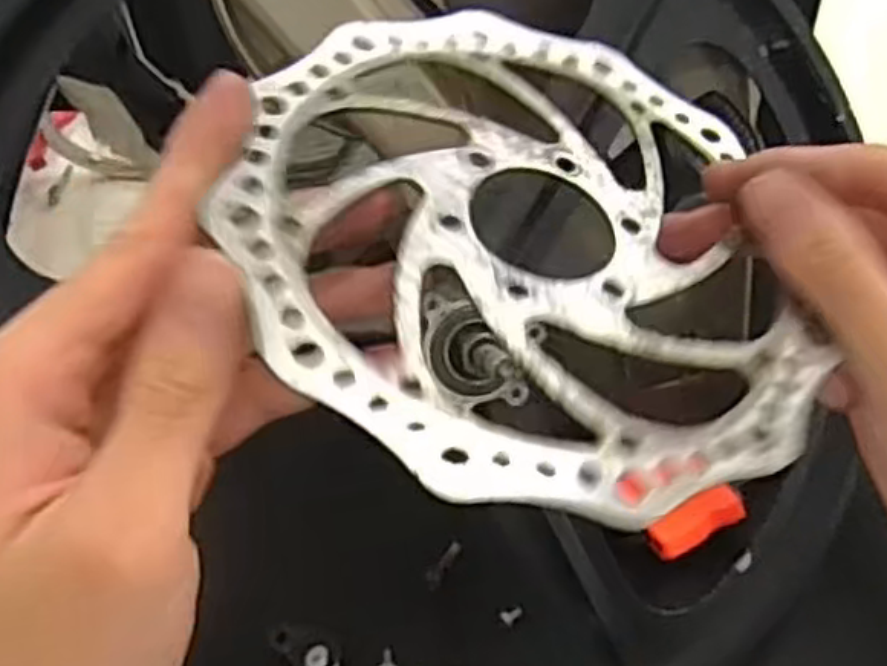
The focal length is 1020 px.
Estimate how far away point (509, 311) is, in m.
0.24
